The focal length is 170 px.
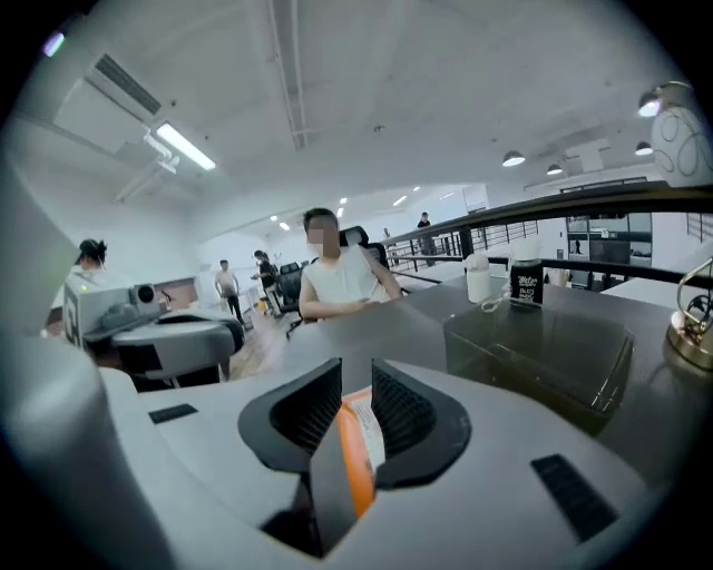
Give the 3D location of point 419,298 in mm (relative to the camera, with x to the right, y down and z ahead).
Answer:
(222, 68, 592)

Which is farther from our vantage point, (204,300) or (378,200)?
(378,200)

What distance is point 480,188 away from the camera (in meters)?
4.124

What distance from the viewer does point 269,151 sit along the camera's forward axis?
2666mm

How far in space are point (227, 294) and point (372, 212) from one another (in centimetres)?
435.9

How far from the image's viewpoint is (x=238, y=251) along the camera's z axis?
420.7cm

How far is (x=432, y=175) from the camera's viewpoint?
3350 millimetres

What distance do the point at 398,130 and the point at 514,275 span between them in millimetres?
4137

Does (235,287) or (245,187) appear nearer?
(245,187)

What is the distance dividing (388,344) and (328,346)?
163 millimetres

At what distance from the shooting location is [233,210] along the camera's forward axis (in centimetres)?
290.8

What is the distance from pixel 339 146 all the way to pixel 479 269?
146.43 inches

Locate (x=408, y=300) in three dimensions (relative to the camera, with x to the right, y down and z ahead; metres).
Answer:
(0.187, 0.074, 0.615)

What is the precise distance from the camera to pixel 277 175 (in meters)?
2.880

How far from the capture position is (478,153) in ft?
10.538

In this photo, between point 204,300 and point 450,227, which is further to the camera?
point 204,300

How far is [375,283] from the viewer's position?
965mm
